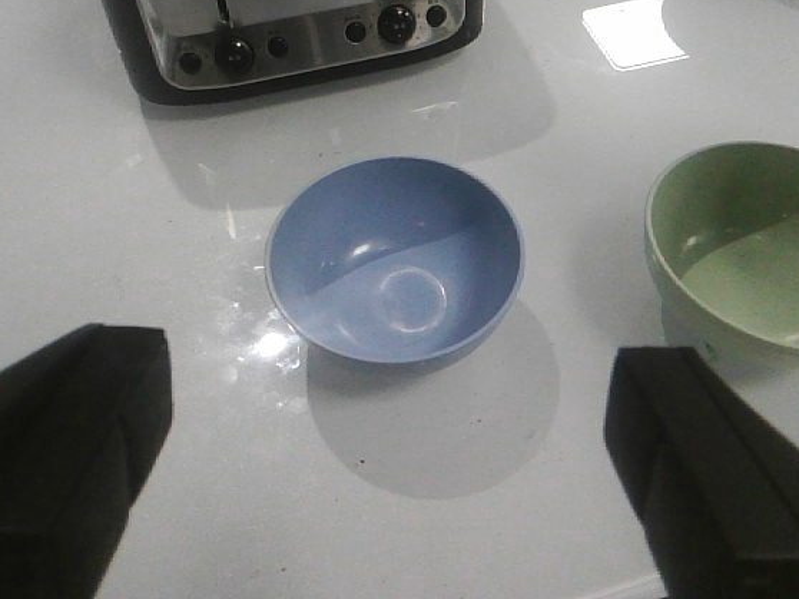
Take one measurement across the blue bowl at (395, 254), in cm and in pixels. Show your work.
Physical span ~ 13.3 cm
Edge pixels: (267, 260), (521, 260)
Span in pixels = 521 - 267 = 254 px
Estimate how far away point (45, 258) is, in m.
0.44
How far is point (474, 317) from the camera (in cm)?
38.0
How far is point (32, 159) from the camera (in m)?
0.50
